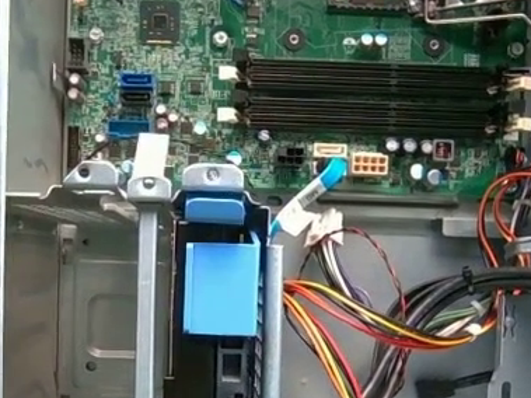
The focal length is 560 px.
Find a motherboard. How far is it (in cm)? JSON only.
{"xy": [283, 51], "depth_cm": 29.3}
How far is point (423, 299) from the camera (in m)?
0.26
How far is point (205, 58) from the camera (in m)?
0.29
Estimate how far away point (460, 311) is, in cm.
29.0
